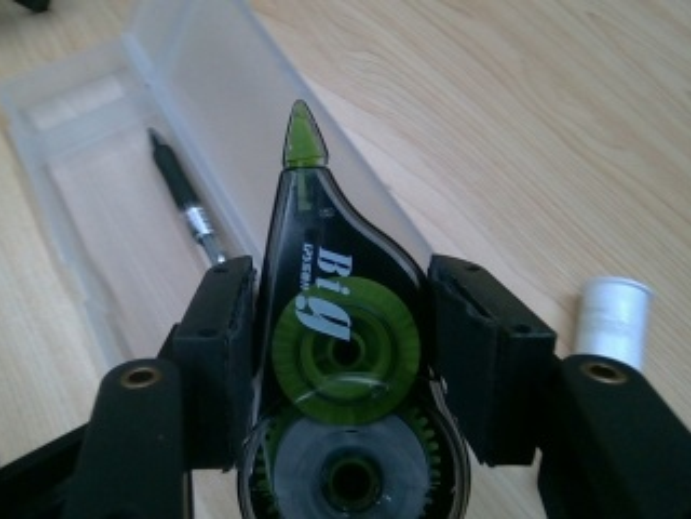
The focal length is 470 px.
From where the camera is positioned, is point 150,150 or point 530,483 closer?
point 530,483

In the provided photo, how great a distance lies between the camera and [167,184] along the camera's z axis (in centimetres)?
22.5

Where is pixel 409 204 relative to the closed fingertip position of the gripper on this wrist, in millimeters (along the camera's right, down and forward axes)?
(34, -34, 130)

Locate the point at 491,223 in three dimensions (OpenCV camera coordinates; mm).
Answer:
(72, -18, 242)

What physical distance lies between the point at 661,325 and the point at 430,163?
131 mm

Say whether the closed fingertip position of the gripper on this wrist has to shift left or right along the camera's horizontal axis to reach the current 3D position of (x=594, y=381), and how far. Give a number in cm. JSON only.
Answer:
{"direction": "right", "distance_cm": 3.6}

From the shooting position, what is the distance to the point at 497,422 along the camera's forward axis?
75mm

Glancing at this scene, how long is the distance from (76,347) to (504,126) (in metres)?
0.244

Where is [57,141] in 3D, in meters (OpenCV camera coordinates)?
(-0.155, -0.063, 0.238)

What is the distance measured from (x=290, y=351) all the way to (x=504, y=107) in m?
0.232

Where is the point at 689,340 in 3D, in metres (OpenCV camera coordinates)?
(0.156, 0.037, 0.228)

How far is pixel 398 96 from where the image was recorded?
0.881 ft

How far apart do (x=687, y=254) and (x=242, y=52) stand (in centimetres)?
25.8

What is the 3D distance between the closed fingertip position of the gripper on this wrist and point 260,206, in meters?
0.132

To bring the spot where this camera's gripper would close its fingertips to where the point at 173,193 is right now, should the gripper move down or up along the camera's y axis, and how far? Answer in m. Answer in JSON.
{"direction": "up", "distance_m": 0.039}

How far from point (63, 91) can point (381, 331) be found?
0.256 meters

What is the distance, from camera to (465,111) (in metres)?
0.268

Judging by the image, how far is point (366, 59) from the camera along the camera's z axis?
0.909ft

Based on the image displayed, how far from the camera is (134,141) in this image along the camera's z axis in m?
0.242

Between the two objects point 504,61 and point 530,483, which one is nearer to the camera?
point 530,483

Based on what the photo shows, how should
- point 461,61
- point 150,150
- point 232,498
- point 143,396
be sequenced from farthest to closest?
point 461,61
point 150,150
point 232,498
point 143,396

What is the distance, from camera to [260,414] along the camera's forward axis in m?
0.088

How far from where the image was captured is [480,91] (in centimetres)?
27.5

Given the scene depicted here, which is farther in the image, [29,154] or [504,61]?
[504,61]

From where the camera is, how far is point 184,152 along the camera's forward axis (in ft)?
0.795

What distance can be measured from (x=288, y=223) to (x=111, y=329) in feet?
0.497

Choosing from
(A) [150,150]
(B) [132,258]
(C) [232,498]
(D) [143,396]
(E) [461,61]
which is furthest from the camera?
(E) [461,61]
